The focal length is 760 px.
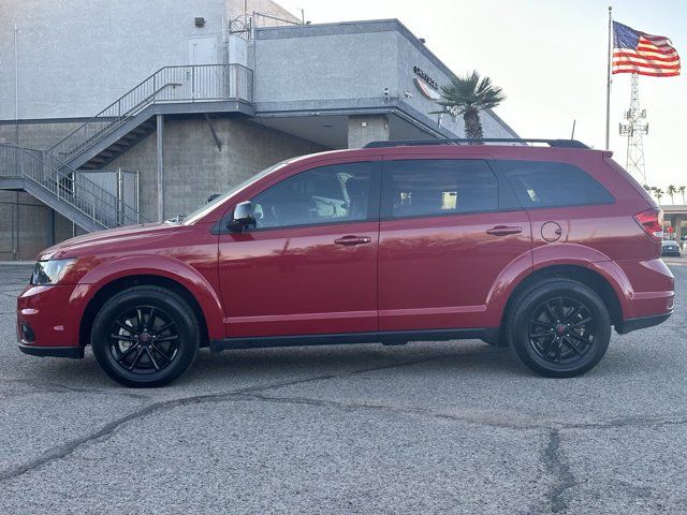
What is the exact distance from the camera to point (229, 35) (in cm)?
2617

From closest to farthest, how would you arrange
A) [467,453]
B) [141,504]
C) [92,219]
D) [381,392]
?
1. [141,504]
2. [467,453]
3. [381,392]
4. [92,219]

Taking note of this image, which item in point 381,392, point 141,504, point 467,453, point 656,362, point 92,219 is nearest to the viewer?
point 141,504

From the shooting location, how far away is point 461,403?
5.29 metres

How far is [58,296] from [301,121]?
21679 mm

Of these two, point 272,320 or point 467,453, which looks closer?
point 467,453

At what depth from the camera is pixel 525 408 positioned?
5176mm

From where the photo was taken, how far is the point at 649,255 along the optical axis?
6234 millimetres

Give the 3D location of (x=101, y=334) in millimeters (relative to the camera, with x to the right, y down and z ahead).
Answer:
(-1816, 576, 5707)

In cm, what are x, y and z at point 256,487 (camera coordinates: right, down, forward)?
(-42, 111, 366)

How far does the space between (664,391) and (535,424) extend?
153 cm

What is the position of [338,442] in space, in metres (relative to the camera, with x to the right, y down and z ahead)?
(-0.03, 1.06, 4.37)

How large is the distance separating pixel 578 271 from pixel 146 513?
13.7 feet

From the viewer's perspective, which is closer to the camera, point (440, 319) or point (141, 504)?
point (141, 504)

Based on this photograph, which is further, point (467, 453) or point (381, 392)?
point (381, 392)

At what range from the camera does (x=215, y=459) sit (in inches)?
161

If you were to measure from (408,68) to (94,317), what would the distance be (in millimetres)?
21936

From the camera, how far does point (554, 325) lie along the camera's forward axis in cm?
611

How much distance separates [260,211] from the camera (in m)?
5.98

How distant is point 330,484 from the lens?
12.1ft

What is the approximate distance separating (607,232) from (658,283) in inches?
25.1

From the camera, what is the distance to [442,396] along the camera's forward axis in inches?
217

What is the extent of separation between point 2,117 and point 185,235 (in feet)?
85.0
